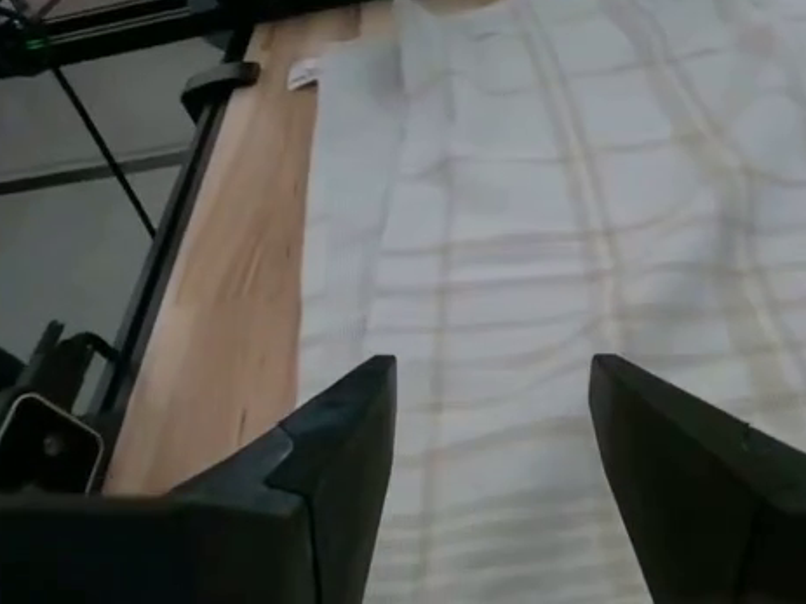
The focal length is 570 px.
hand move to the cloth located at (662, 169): 9.7 cm to the right / 1.4 cm up / 18.8 cm forward
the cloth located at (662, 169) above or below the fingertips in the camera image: above
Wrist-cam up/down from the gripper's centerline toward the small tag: up
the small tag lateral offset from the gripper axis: 11.4 cm to the left
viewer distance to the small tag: 41.5 cm
